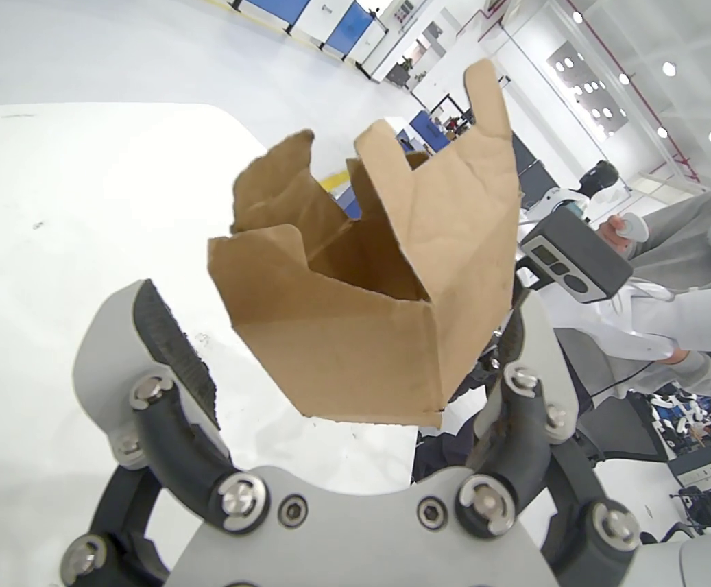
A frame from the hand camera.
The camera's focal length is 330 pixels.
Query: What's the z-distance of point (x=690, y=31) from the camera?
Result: 403.7 centimetres
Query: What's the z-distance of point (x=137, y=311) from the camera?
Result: 8.4 centimetres
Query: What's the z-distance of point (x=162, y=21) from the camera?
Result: 205.5 centimetres
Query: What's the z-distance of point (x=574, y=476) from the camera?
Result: 7.1 centimetres
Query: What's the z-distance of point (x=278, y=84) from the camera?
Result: 290.2 centimetres
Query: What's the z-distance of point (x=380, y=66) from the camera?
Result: 609.1 centimetres
